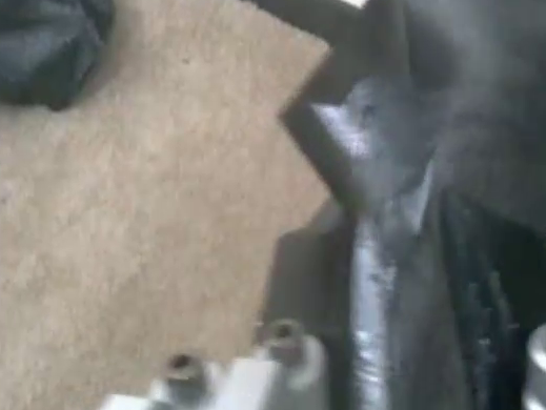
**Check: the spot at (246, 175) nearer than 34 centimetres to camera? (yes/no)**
No

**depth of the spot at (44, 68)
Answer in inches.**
25.5

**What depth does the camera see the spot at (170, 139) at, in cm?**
62.3

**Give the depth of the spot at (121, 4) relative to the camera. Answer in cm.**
74.4

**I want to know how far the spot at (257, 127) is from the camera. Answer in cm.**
61.0

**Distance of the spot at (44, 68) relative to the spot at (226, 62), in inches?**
8.2

